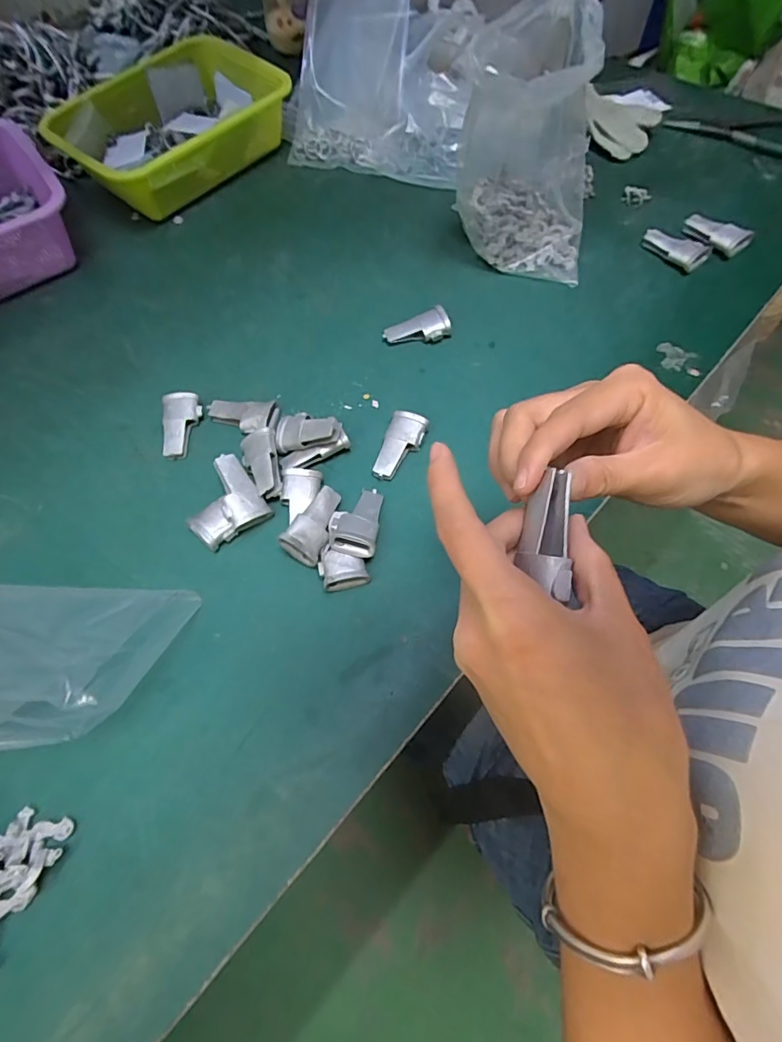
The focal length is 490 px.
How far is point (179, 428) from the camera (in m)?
0.448
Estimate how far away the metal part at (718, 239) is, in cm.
53.3
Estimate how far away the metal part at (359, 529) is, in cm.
39.9
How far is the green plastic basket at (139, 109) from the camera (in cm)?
62.7
